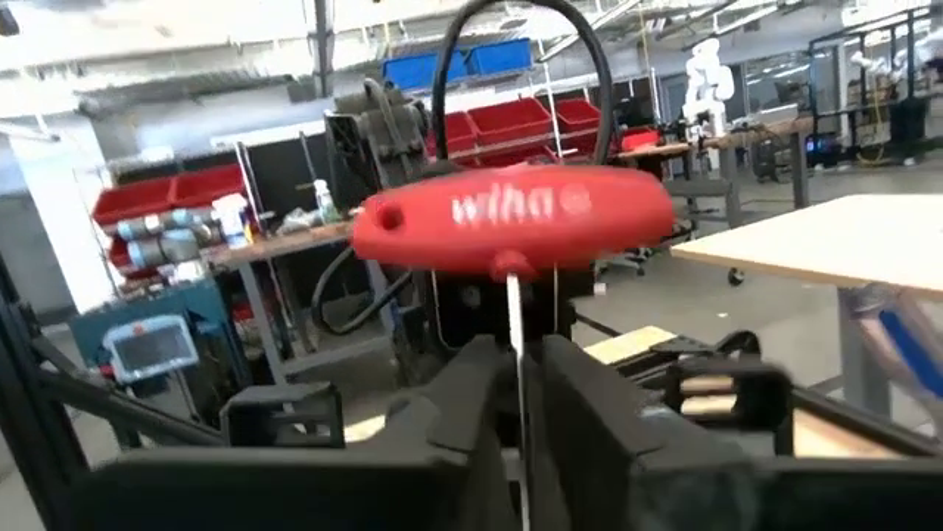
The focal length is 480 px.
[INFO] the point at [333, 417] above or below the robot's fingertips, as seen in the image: below
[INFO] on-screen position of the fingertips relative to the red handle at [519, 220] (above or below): below
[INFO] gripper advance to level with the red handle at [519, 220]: 1.3 cm
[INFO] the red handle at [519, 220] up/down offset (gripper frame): up by 2.7 cm
